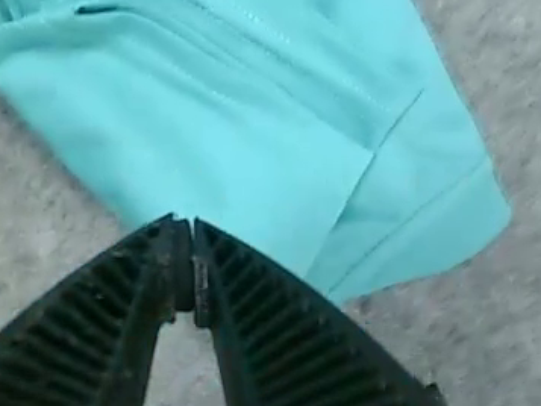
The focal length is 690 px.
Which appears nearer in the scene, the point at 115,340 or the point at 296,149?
the point at 115,340

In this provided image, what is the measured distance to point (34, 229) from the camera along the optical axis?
0.236 m

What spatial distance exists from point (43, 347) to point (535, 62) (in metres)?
0.207

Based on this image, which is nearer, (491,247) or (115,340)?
(115,340)

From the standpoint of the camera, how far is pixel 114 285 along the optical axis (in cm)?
11.2

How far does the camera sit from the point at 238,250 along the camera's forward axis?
12.4cm

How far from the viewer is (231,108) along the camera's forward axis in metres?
0.217

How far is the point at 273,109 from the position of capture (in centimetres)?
21.9

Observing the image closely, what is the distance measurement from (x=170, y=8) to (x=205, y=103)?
0.103ft

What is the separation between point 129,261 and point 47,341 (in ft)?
0.076

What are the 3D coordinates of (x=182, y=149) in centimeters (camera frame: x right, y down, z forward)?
(-2.8, -1.7, 21.6)

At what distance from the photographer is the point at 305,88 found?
219mm

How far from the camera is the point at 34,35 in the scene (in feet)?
0.652

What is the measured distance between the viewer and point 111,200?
8.82 inches

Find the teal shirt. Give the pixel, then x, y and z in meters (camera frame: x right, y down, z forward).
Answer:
[185,18], at (-0.026, -0.056, 0.206)

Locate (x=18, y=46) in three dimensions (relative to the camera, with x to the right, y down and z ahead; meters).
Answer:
(-0.075, -0.047, 0.200)

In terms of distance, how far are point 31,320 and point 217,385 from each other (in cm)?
18.4

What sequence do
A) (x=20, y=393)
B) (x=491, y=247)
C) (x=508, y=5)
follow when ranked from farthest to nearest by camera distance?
(x=491, y=247) > (x=508, y=5) > (x=20, y=393)
